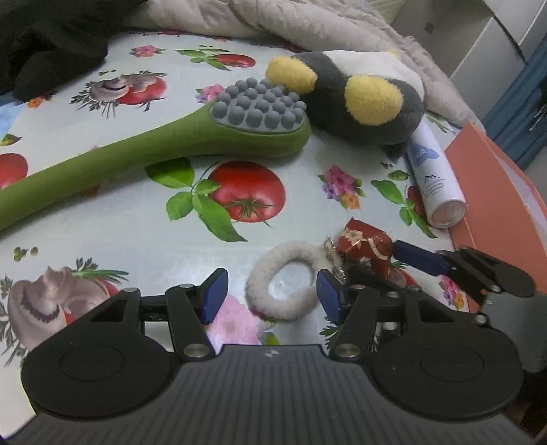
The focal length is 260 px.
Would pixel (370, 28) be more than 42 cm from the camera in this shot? yes
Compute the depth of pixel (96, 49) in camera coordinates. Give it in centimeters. 23.2 cm
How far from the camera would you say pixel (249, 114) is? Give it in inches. 8.3 in
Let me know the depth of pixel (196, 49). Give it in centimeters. 35.1 cm
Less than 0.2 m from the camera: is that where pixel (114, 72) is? no
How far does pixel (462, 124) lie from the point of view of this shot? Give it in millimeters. 616 mm
